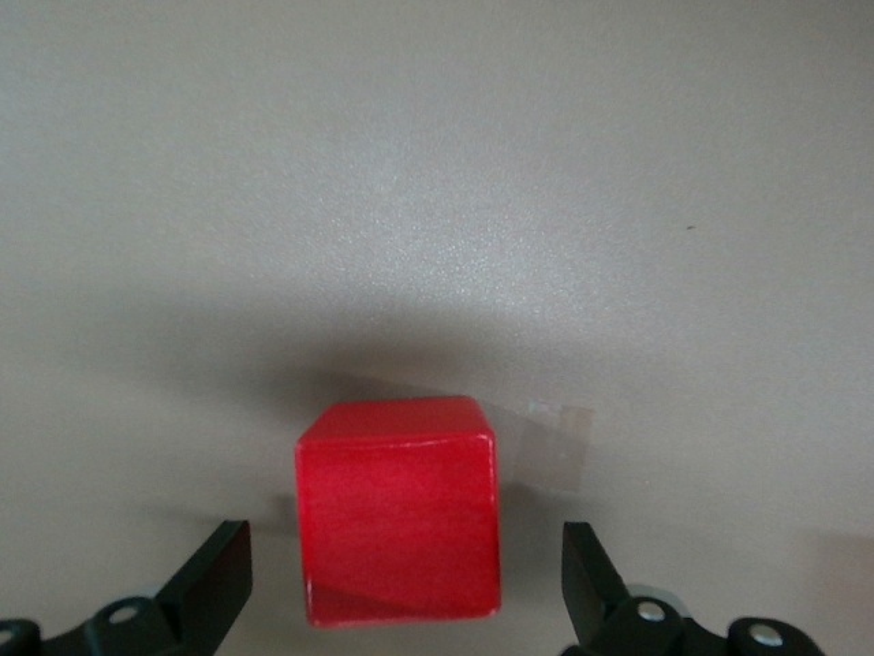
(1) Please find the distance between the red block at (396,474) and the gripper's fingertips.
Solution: Roughly 5 cm
